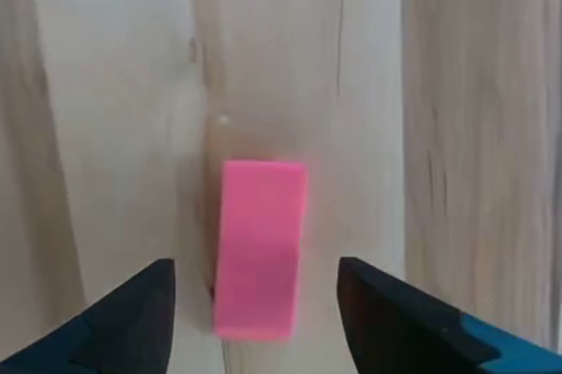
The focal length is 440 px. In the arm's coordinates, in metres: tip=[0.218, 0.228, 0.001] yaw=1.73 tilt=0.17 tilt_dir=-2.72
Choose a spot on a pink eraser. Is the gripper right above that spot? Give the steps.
Pink eraser: at (261, 185)
Where the gripper would land: (263, 271)
Gap right in the image: about -0.001 m
Gap up in the image: about 0.023 m
Image right, in the arm's axes = (cos(yaw), sin(yaw)) = (cos(1.73), sin(1.73)) = (-0.159, 0.987)
Image up, in the arm's axes = (-sin(yaw), cos(yaw)) = (-0.987, -0.159)
Move = gap right * image right + gap up * image up = -0.001 * (-0.159, 0.987) + 0.023 * (-0.987, -0.159) = (-0.023, -0.005) m
Target = tip + move = (0.218, 0.228) + (-0.023, -0.005) = (0.195, 0.223) m
Length of the move = sqrt((-0.023)^2 + (-0.005)^2) = 0.024 m
Lined up (within 0.02 m)? 0.024 >= 0.02, so no
